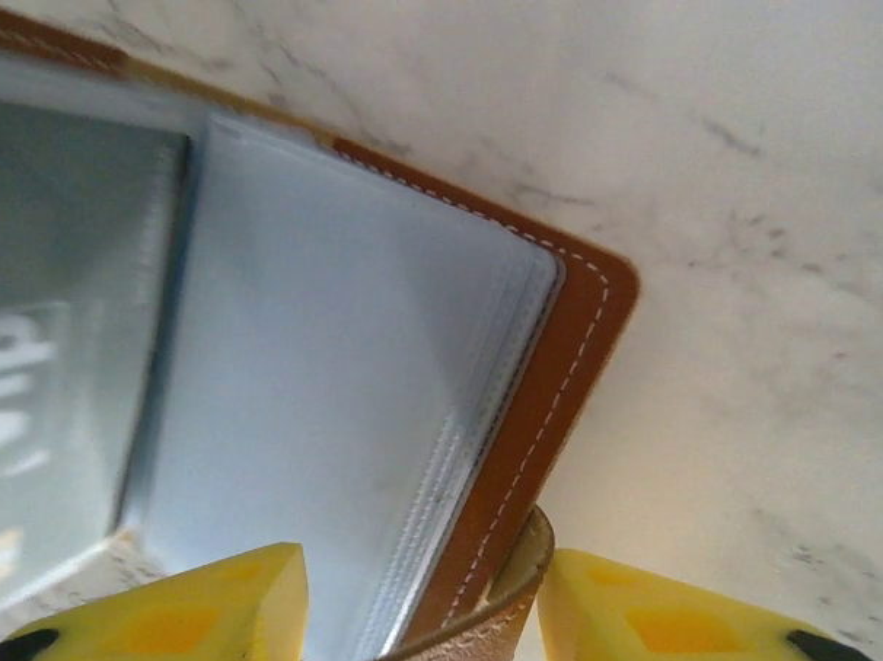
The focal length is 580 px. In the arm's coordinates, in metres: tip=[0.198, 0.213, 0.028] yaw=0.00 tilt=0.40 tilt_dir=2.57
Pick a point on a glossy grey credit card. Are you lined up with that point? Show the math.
Glossy grey credit card: at (64, 200)
Where the gripper would land: (443, 542)
Offset right in the picture ≈ -0.049 m
Offset up in the picture ≈ 0.060 m
Picture right, in the arm's axes = (cos(yaw), sin(yaw)) = (cos(0.00), sin(0.00)) = (1.000, 0.000)
Picture up, in the arm's axes = (-sin(yaw), cos(yaw)) = (0.000, 1.000)
Move = offset right × picture right + offset up × picture up = -0.049 × (1.000, 0.000) + 0.060 × (0.000, 1.000) = (-0.049, 0.060) m
New position = tip + move = (0.198, 0.213) + (-0.049, 0.060) = (0.149, 0.273) m
Distance to move = √((-0.049)² + 0.060²) = 0.077 m
Lined up (within 0.02 m)? 0.077 ≥ 0.02, so no
